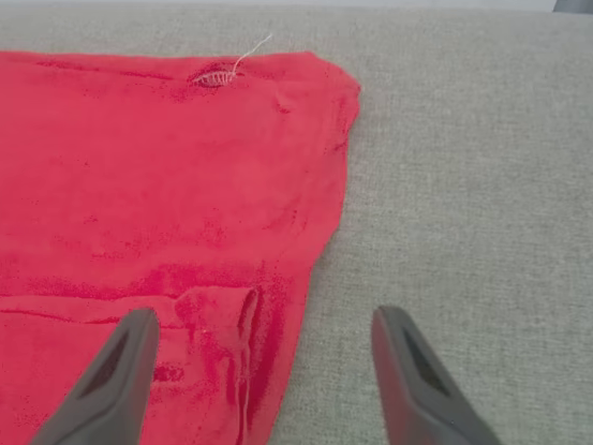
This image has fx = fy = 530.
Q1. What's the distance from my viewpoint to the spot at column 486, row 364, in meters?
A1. 0.192 m.

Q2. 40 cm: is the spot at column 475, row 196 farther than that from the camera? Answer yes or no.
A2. no

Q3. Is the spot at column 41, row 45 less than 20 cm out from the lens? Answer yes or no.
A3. no

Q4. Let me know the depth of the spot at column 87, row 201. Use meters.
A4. About 0.228 m from the camera.

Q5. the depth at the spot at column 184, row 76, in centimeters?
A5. 26.6 cm, roughly.

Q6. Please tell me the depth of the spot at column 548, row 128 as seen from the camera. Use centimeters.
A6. 26.3 cm.

